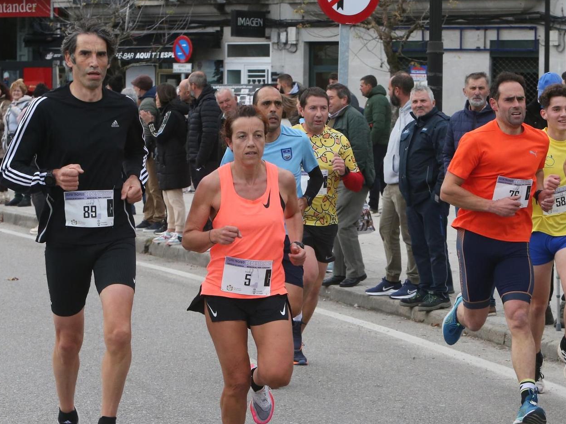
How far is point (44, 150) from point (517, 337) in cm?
267

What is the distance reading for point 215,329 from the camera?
576 centimetres

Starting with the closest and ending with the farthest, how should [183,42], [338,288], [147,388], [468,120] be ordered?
[147,388], [468,120], [338,288], [183,42]

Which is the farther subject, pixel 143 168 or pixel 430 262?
pixel 430 262

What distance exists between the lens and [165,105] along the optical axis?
1578 cm

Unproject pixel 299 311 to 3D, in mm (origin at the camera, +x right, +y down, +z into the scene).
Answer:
(109, 644, 8202)

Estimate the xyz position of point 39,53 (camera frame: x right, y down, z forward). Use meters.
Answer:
(-7.33, -4.79, 38.93)

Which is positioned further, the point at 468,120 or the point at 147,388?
the point at 468,120

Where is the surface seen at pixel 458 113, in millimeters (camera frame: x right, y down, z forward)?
(1358, -759, 9796)

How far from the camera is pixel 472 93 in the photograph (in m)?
9.39

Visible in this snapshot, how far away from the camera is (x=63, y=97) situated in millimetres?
5906

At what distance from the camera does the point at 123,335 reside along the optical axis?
5.64 metres

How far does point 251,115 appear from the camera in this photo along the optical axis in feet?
19.7

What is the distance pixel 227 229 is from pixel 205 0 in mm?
29561

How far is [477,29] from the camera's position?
30384 mm

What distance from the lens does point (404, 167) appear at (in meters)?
10.4

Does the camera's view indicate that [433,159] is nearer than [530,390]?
No

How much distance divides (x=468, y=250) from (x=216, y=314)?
1.90m

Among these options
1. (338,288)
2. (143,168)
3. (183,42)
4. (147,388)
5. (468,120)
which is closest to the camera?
(143,168)

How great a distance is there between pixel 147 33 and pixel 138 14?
0.57m

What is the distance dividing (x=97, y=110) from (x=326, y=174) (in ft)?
11.0

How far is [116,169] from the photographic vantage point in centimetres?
595

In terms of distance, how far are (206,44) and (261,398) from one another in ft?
95.6
